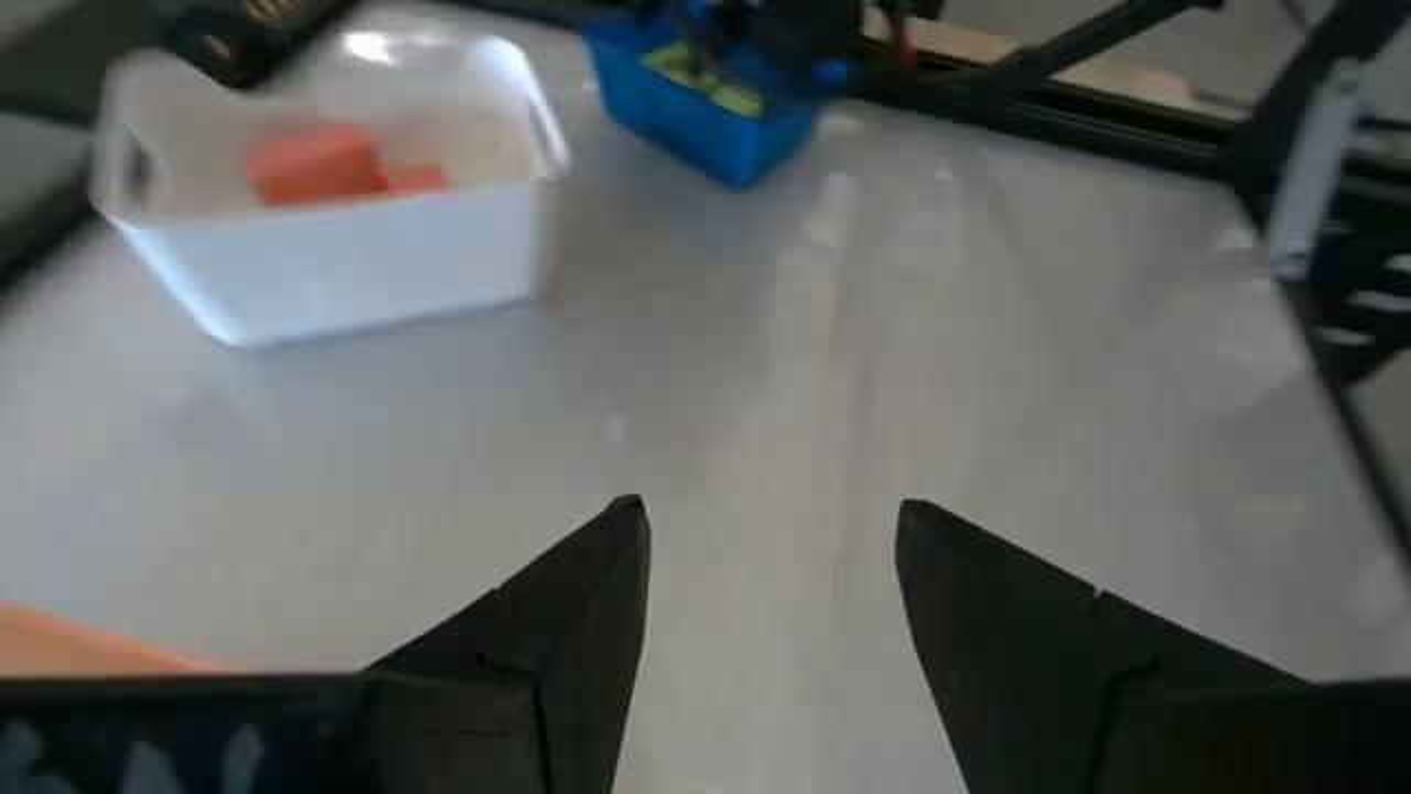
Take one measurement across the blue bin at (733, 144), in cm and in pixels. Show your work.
Real size ≈ 15.7 cm
Opposite edges: (587, 41), (791, 153)
Size in pixels = √((791 − 587)² + (153 − 41)²) = 233 px
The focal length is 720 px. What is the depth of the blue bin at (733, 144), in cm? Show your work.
Distance from the camera = focal length × real size / size in pixels = 720 × 15.7 / 233 = 48.5 cm
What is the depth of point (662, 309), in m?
0.410
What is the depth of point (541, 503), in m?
0.329
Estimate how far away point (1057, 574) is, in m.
0.078
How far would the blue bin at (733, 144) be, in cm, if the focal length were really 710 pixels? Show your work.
Distance from the camera = focal length × real size / size in pixels = 710 × 15.7 / 233 = 47.8 cm
